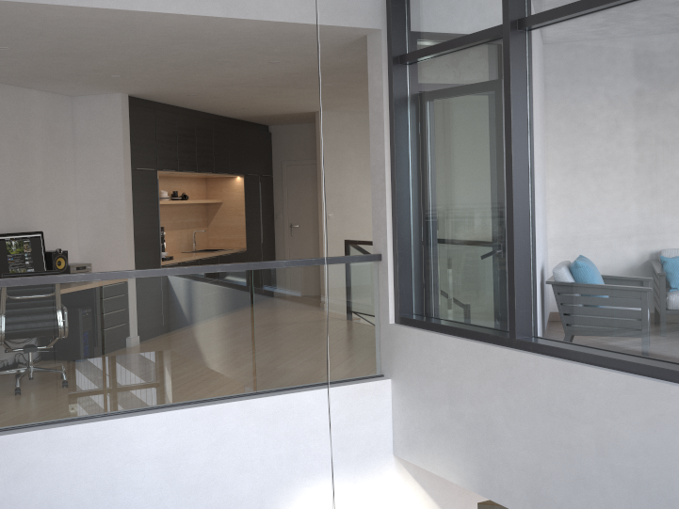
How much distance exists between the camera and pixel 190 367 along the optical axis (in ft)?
17.8

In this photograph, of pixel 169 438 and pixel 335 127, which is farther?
pixel 335 127

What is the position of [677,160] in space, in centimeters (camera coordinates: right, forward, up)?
(160, 404, 45)

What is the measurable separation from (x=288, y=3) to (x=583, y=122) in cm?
216

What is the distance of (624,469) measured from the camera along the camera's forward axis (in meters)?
4.23

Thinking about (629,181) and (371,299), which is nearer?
(629,181)

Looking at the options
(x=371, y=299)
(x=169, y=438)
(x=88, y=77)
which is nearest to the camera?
(x=169, y=438)

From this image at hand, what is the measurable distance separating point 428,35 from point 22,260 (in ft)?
14.5

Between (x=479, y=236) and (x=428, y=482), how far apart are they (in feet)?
6.65

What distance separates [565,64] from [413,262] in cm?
191

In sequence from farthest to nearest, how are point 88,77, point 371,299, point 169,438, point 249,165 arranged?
1. point 249,165
2. point 88,77
3. point 371,299
4. point 169,438

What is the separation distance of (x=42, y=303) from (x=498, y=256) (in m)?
2.79

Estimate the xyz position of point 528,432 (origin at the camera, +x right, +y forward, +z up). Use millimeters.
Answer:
(1071, 4820, -1008)

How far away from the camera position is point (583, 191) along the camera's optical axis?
180 inches

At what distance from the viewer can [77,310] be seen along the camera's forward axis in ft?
16.6

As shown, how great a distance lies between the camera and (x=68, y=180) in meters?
8.76

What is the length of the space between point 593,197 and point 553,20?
100cm

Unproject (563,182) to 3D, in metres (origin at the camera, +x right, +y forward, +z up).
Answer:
(1.24, 4.70, 0.40)

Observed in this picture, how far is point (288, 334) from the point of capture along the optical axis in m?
5.76

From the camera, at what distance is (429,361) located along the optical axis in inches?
221

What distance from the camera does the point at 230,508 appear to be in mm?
5489

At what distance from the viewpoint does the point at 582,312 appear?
183 inches

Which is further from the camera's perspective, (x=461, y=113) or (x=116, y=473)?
(x=461, y=113)
